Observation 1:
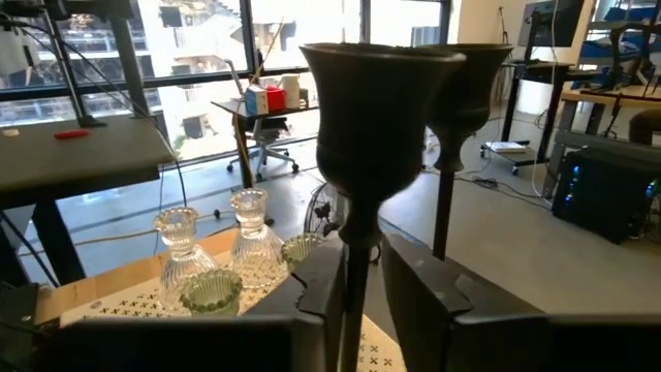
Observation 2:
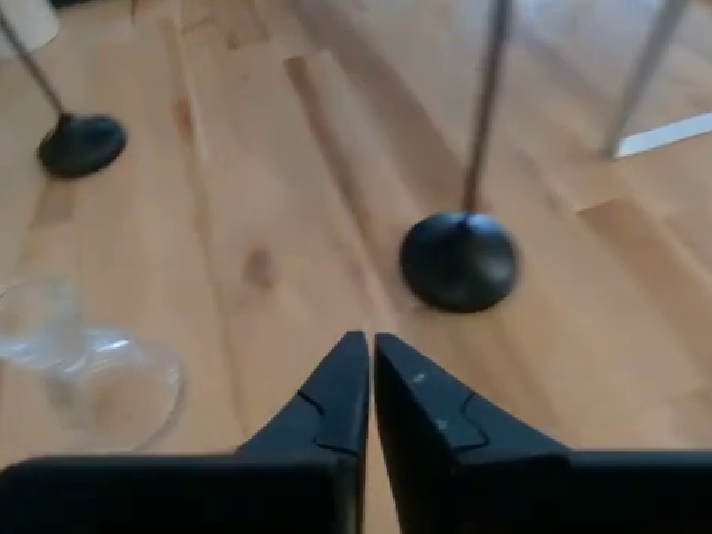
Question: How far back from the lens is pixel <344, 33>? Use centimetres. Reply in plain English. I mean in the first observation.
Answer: Maybe 377.2 centimetres.

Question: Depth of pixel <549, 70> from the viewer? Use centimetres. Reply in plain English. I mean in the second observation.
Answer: That's 39.3 centimetres.

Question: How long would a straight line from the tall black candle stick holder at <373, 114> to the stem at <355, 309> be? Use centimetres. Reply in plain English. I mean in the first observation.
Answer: Looks like 5.5 centimetres.

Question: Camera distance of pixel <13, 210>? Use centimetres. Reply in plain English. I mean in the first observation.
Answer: It's 76.0 centimetres away.

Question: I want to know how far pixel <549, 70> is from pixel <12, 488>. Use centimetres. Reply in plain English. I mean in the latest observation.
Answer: Somewhere around 43.8 centimetres.

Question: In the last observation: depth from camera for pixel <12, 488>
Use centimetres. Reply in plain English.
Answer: Depth: 3.3 centimetres.

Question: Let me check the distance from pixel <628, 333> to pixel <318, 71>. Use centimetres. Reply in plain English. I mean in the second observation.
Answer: It's about 31.0 centimetres.

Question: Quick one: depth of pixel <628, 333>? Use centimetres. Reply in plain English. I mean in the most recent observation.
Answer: It's 25.5 centimetres away.

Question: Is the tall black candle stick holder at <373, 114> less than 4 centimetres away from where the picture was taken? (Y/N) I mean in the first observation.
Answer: N

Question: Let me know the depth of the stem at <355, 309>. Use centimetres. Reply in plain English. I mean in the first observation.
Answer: Close to 9.4 centimetres.

